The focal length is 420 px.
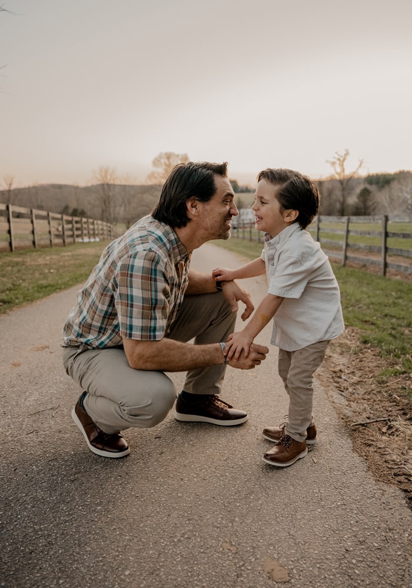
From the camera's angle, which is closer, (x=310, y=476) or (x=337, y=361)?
(x=310, y=476)

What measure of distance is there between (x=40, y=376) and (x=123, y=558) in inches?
92.6

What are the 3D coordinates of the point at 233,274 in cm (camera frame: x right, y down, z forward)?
(21, -15, 307)

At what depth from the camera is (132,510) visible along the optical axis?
6.57 ft

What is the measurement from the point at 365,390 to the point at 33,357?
3.20 metres

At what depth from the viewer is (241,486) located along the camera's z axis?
7.20ft

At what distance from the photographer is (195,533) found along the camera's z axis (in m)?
1.85

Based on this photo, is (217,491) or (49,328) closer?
(217,491)

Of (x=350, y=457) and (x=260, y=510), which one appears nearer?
(x=260, y=510)

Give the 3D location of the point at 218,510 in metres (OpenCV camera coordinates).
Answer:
(0.06, 1.04, 2.01)

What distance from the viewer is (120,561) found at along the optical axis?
5.57ft

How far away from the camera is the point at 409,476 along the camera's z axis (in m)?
2.27

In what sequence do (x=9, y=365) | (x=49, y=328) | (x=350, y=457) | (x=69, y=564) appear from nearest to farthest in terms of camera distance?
(x=69, y=564) < (x=350, y=457) < (x=9, y=365) < (x=49, y=328)

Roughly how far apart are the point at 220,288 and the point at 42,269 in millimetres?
9475

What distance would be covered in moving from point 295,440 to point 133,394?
3.25 feet

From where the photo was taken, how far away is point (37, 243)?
1903cm

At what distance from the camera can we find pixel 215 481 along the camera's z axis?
2.23m

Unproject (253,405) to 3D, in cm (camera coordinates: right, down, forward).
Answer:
(37, 85, 320)

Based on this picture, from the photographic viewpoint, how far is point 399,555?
1.73m

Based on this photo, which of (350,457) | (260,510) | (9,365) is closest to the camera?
(260,510)

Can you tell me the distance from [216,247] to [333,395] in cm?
2037

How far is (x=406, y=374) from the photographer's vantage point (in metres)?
3.79

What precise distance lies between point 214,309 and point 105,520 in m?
1.58
